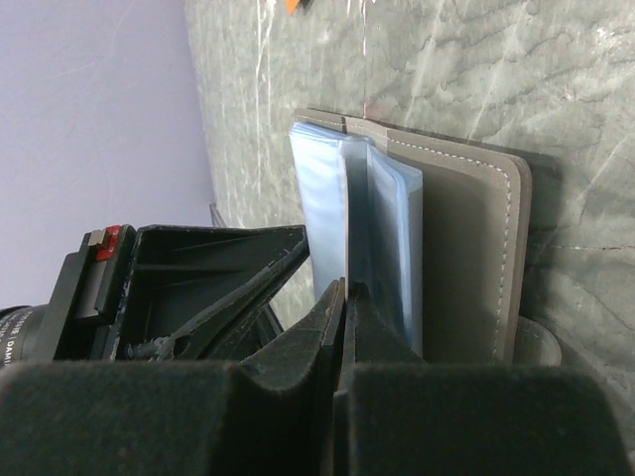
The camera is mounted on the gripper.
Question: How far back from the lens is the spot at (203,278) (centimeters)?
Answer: 21.2 cm

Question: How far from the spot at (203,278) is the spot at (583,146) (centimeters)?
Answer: 17.3 cm

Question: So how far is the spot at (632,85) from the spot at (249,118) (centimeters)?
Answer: 30.9 cm

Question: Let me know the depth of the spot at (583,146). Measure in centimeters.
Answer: 8.0 cm

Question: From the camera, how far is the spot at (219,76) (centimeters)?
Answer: 43.8 cm

